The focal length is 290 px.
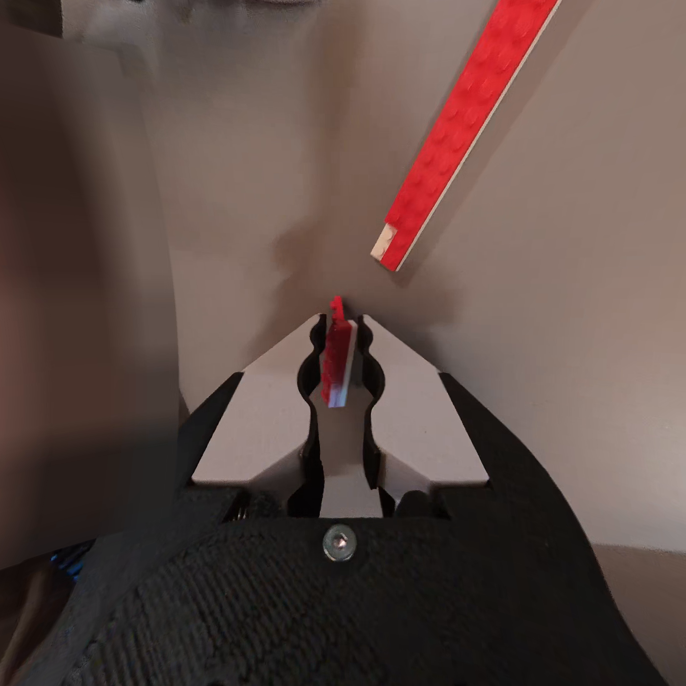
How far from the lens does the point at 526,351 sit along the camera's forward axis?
0.117 meters

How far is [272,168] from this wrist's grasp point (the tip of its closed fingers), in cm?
9.6

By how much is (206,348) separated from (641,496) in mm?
272

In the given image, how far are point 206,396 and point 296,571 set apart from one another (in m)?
0.248

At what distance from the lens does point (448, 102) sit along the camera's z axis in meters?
0.107

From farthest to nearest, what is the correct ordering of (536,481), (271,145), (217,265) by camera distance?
(217,265) > (271,145) > (536,481)

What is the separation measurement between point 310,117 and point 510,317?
137 millimetres

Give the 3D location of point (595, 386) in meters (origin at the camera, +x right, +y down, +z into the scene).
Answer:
(0.095, 0.016, 0.108)

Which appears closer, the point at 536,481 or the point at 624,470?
the point at 536,481

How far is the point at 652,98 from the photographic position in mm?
85

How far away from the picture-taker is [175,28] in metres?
0.181

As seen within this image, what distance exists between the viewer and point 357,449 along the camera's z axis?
179 mm

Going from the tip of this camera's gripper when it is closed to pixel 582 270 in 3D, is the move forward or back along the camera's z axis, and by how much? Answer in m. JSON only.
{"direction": "back", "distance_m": 0.051}

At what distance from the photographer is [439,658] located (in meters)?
0.038

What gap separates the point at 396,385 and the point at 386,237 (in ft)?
0.250

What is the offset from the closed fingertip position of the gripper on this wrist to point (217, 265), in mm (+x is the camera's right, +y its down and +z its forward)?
(-92, -44, 59)

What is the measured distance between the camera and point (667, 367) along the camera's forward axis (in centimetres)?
9.6

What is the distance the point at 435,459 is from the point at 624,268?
9.4cm

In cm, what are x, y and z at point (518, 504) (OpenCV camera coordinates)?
(3.6, 3.3, 5.9)

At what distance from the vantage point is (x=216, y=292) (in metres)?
0.221

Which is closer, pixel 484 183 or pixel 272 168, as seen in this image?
pixel 484 183

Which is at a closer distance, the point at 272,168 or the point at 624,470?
the point at 624,470

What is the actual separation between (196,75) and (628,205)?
238 mm

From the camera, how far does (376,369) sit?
0.100 metres

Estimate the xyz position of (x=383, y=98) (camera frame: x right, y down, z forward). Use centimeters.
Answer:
(1.8, -10.6, 12.5)

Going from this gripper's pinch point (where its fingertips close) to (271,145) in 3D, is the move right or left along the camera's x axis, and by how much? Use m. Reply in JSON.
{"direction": "left", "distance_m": 0.040}

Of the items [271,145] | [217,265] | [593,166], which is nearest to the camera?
[593,166]
